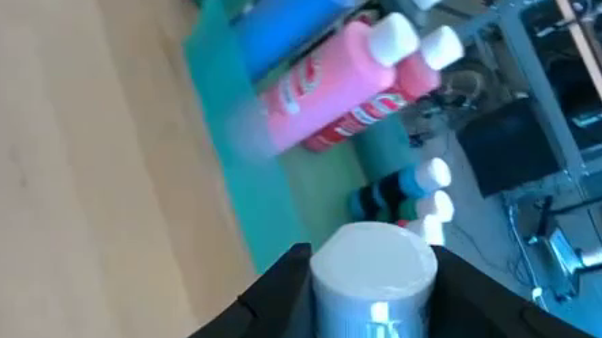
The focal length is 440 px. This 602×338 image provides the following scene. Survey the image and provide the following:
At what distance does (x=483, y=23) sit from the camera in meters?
2.90

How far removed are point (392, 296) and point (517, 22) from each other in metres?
3.17

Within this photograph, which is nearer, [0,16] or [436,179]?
[0,16]

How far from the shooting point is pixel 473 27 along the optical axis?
2.93 m

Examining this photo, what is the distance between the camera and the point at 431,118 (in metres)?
1.83

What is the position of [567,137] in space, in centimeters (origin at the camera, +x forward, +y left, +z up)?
(254.6, -160.2, 18.9)

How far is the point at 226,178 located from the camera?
350mm

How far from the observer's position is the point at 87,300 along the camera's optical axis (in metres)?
0.25

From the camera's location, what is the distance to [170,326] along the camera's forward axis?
27.8 cm

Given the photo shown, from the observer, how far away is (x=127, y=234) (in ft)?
0.93

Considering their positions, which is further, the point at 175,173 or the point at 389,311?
the point at 175,173

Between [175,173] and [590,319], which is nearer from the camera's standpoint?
[175,173]

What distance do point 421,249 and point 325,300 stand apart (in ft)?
0.08

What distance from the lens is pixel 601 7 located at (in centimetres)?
300.3

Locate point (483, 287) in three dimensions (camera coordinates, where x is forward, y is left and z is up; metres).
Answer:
(0.078, -0.034, -0.022)

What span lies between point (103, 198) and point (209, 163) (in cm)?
8.6

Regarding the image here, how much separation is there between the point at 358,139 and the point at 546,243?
2.93 m

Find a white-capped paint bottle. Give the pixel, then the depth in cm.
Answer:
(371,315), 8.2 cm
